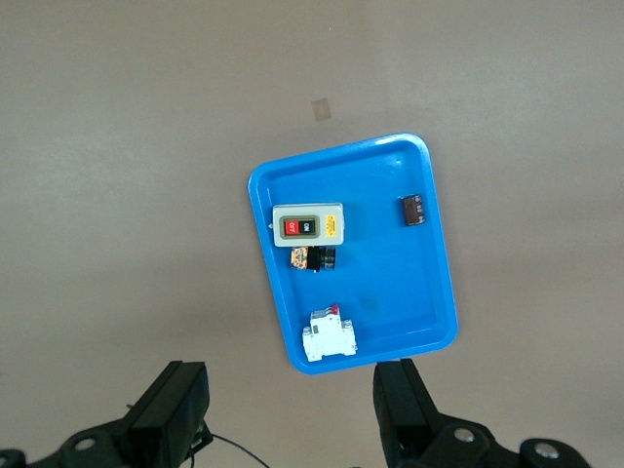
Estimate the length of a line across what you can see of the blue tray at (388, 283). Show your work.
Physical span ≈ 26.2 cm
Opposite edges: (268, 274), (443, 236)
Span in the image = √((443 - 268)² + (274 - 236)²) = 179 px
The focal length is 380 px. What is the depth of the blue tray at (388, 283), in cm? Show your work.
Depth = focal length × physical span / span in the image = 380 × 26.2 / 179 = 55.6 cm
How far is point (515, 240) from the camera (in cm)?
57.7
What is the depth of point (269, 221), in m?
0.558
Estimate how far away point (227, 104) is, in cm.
55.3
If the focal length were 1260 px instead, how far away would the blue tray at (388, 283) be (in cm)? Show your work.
Depth = focal length × physical span / span in the image = 1260 × 26.2 / 179 = 184.4 cm
